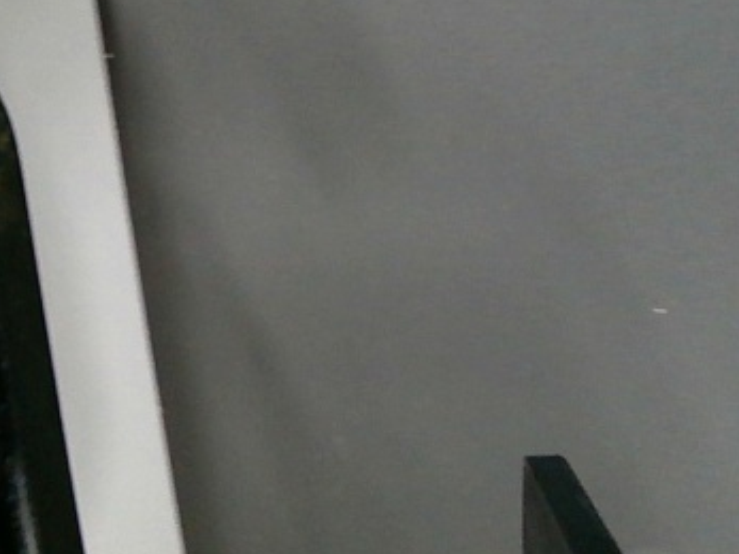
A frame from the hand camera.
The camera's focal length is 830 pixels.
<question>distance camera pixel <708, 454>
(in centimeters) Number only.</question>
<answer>27.5</answer>
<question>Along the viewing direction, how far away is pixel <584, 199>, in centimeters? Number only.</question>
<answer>26.0</answer>
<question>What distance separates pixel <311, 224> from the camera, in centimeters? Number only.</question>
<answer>27.8</answer>
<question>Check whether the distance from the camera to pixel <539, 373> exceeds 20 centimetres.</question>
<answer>Yes</answer>
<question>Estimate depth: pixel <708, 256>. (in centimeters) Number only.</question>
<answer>25.8</answer>
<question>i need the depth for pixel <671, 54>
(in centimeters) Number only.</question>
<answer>24.3</answer>
